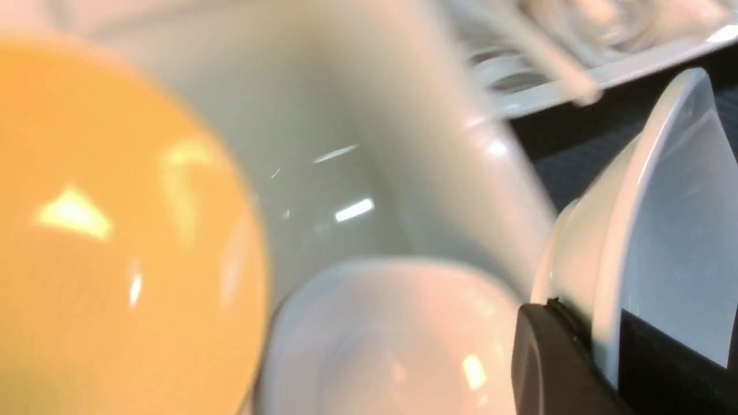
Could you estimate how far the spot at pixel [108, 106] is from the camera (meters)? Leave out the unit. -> 0.226
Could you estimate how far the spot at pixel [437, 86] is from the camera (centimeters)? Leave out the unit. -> 27.0
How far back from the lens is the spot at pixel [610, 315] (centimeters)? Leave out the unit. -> 9.8
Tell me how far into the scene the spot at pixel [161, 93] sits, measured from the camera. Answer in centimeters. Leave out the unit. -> 21.5
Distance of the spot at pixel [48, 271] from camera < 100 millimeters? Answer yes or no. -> no
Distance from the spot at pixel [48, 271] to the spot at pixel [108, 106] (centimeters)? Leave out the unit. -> 8.7
